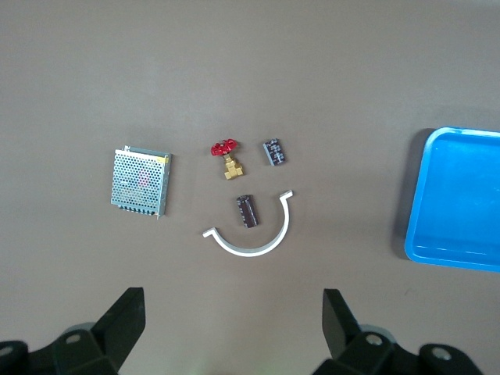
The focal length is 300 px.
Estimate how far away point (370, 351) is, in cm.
9.8
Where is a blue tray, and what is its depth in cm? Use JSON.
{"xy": [454, 228], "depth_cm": 60.5}
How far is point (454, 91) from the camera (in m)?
0.563
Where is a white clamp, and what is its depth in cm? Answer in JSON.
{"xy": [230, 248], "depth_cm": 62.0}
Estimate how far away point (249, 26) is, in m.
0.564
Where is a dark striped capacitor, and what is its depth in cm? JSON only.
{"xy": [245, 201], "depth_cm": 59.8}
